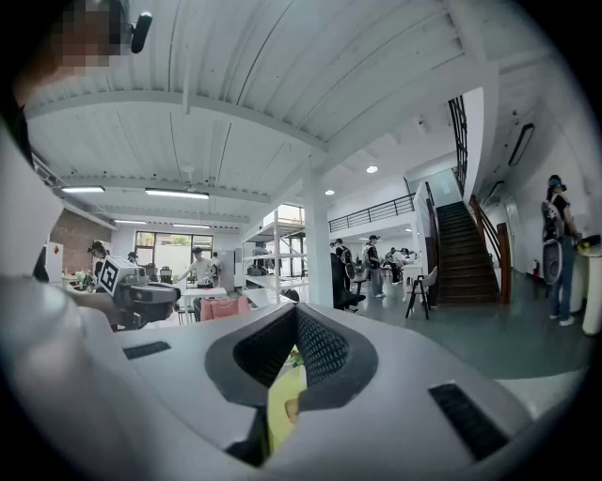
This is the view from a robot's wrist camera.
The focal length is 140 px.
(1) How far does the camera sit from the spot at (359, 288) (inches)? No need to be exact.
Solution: Approx. 74 in.
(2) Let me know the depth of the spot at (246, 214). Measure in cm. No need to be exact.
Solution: Approx. 454 cm.
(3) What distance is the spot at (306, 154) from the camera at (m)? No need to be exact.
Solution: Approx. 1.99 m.
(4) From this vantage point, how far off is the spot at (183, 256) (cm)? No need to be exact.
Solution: Approx. 490 cm.
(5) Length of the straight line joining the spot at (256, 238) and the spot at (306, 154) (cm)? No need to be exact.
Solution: Approx. 189 cm.
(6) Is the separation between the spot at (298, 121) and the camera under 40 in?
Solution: No.
